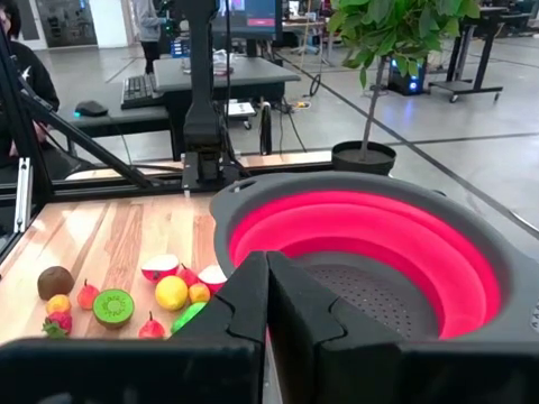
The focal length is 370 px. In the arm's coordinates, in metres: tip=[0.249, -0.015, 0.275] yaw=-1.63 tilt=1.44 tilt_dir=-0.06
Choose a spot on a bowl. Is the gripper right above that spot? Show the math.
Bowl: at (365, 253)
Going straight down, the gripper lands: below the image
Gap right in the image ≈ 0.097 m
Gap up in the image ≈ 0.165 m
Image right, in the arm's axes = (cos(yaw), sin(yaw)) = (cos(-1.63), sin(-1.63)) = (-0.059, -0.998)
Image up, in the arm's axes = (-sin(yaw), cos(yaw)) = (0.998, -0.059)
Move = gap right * image right + gap up * image up = 0.097 * (-0.059, -0.998) + 0.165 * (0.998, -0.059) = (0.159, -0.107) m
Goal = tip + move = (0.249, -0.015) + (0.159, -0.107) = (0.408, -0.122) m
Length of the move = sqrt(0.159^2 + (-0.107)^2) = 0.192 m
Lined up (within 0.02 m)? 0.192 >= 0.02, so no
